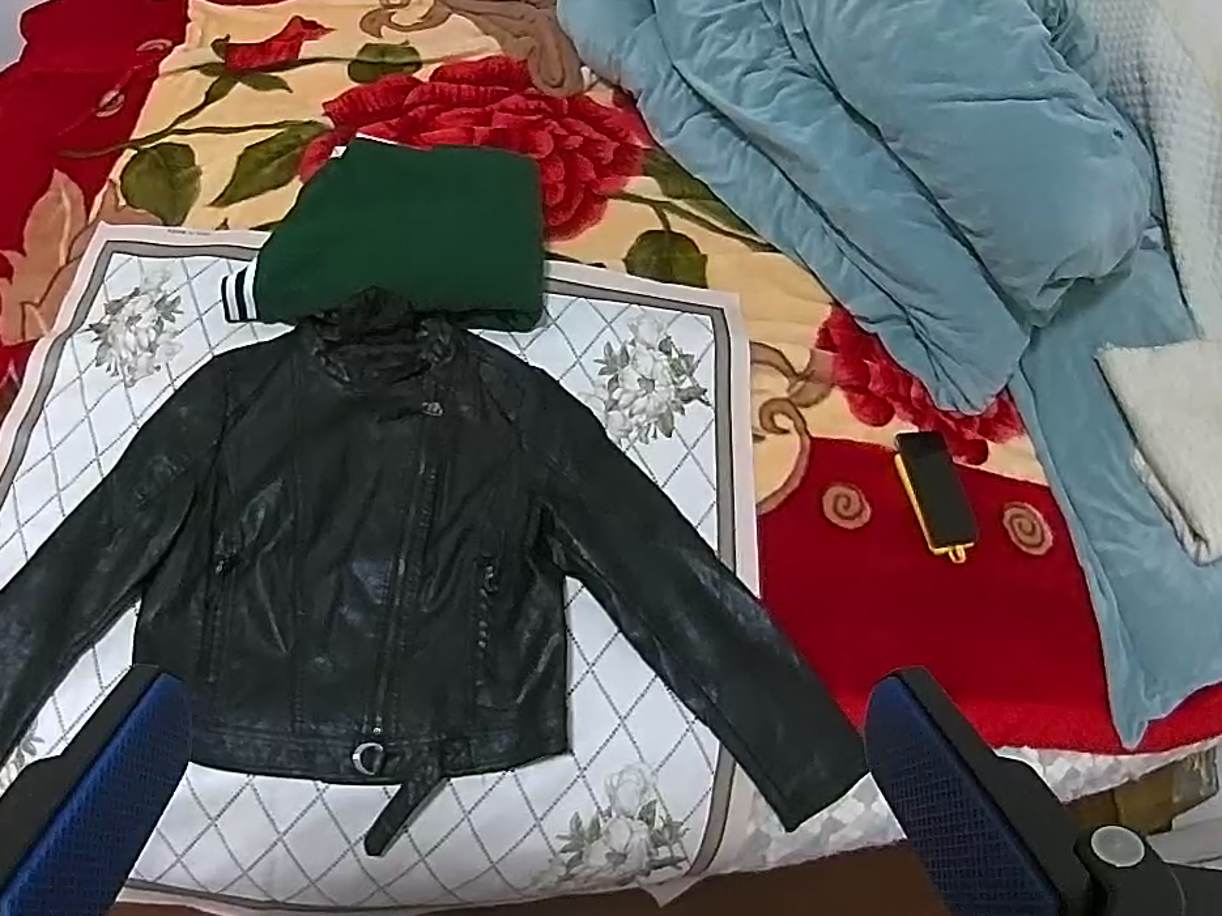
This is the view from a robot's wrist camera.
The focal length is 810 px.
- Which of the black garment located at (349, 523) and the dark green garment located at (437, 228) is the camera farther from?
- The dark green garment
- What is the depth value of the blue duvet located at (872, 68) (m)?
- About 0.838 metres
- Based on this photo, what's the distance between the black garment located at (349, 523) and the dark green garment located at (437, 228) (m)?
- About 0.347 metres
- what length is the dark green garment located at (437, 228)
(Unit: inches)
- About 12.1 inches
